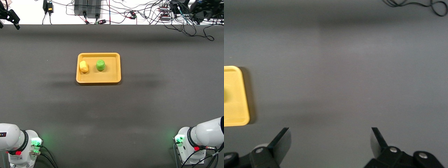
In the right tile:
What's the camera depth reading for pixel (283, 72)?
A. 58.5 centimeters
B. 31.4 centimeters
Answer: A. 58.5 centimeters
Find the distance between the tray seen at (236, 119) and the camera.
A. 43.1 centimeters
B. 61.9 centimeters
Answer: B. 61.9 centimeters
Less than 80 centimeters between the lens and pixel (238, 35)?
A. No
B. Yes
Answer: B. Yes
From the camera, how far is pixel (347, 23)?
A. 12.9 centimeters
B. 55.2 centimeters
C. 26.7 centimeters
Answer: B. 55.2 centimeters
